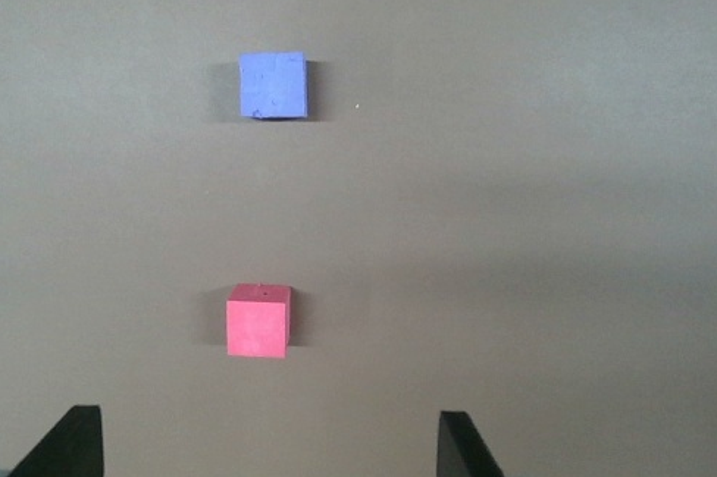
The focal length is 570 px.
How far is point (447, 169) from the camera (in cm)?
60.0
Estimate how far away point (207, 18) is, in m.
0.585
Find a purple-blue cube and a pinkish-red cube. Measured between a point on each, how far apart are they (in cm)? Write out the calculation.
Purple-blue cube: pixel (272, 84), depth: about 53.7 cm
Pinkish-red cube: pixel (257, 319), depth: about 57.9 cm
Offset across the image: about 22.9 cm
Depth offset = 57.9 - 53.7 = 4.2 cm
Total distance = sqrt(offset across the image^2 + depth offset^2) = sqrt(22.9^2 + 4.2^2) = 23.3 cm
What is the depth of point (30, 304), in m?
0.650
